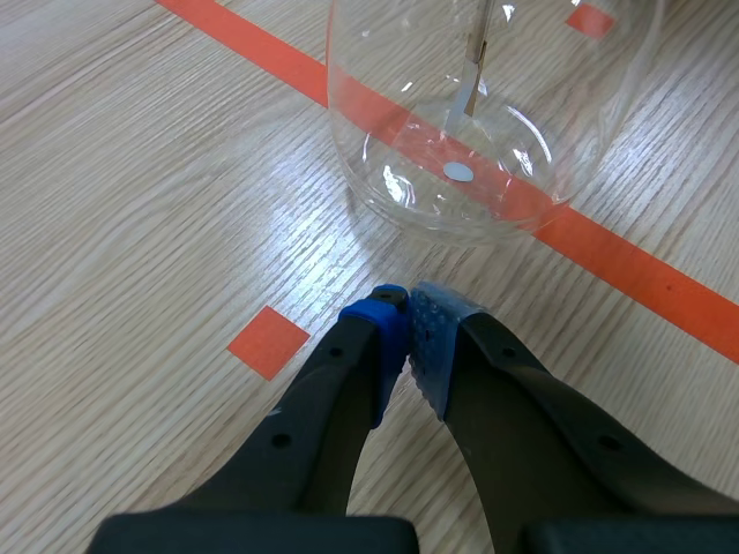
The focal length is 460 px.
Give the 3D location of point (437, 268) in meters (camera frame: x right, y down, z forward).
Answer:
(0.023, -0.006, 0.161)

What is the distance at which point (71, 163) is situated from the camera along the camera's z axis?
0.192m

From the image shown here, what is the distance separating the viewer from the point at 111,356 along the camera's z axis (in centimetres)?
15.2

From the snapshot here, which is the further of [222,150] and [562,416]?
[222,150]

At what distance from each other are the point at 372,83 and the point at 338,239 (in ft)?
0.276

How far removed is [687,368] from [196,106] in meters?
0.218

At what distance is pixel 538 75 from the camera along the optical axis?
20.4 centimetres

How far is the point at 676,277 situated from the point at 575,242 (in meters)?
0.035

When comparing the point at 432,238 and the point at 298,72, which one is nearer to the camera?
the point at 432,238

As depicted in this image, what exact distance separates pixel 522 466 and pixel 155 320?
0.426 feet

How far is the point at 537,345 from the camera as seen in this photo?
147 mm

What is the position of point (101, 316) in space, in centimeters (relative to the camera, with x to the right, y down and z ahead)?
(-9.6, 1.1, 15.9)

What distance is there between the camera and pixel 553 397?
0.075 m

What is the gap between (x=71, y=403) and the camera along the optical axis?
0.145m

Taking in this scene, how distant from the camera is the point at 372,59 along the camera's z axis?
0.698ft

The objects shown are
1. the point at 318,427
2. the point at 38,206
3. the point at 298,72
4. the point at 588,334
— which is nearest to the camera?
the point at 318,427

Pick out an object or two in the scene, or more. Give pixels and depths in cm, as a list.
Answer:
- flask (484, 115): 19.2 cm

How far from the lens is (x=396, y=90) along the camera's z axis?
0.662ft
